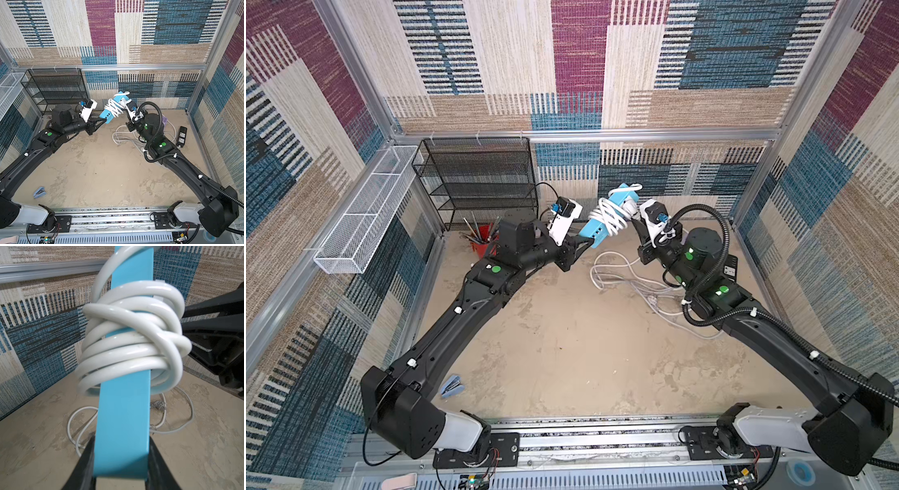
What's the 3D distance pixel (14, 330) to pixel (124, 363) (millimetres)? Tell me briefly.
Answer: The distance from pixel (14, 330) to pixel (124, 363) is 436 millimetres.
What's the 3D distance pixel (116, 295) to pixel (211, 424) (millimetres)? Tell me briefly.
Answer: The distance from pixel (116, 295) to pixel (211, 424) is 575 millimetres.
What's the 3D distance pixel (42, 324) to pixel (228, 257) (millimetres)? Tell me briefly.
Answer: The distance from pixel (42, 324) to pixel (228, 257) is 647 millimetres.
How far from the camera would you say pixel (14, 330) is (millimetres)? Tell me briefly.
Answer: The distance from the camera to pixel (14, 330) is 380 millimetres.
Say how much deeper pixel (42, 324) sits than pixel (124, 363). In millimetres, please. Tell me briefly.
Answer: With pixel (124, 363) set to zero depth, pixel (42, 324) sits at 359 millimetres.
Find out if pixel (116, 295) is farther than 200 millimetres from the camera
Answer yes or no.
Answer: No.
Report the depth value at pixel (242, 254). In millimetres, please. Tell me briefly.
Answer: Pixel (242, 254) has a depth from the camera of 426 millimetres.
